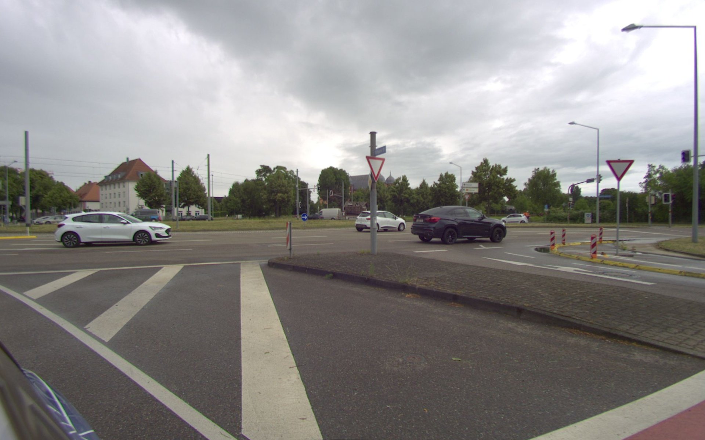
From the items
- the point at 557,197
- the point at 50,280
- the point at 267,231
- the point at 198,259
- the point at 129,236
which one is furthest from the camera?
the point at 557,197

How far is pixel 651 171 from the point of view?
169 ft

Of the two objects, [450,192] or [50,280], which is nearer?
[50,280]

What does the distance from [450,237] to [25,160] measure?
38.4 m

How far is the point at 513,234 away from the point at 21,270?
24404 mm

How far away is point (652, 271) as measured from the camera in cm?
869

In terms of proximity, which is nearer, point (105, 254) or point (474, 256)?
point (474, 256)

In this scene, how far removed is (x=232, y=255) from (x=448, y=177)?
6078cm

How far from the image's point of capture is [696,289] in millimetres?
6251

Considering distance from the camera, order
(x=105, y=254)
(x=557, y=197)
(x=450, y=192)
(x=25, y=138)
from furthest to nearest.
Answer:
(x=557, y=197) > (x=450, y=192) > (x=25, y=138) > (x=105, y=254)

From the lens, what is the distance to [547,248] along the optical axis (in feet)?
47.7

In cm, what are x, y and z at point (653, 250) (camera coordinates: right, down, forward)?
(1113, 113, 1332)

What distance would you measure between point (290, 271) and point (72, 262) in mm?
7271

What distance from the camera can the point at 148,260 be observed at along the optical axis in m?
11.4

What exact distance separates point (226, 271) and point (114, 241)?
9543 millimetres

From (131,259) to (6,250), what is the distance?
771 centimetres

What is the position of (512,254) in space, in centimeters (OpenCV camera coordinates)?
(558, 117, 1240)

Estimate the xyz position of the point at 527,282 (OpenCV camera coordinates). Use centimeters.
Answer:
(306, 104, 619)

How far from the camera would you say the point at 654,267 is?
8876mm

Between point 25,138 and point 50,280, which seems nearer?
point 50,280

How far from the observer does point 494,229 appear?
17.1 m

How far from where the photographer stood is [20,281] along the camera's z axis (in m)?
8.13

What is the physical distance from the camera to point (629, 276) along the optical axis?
7.48 meters
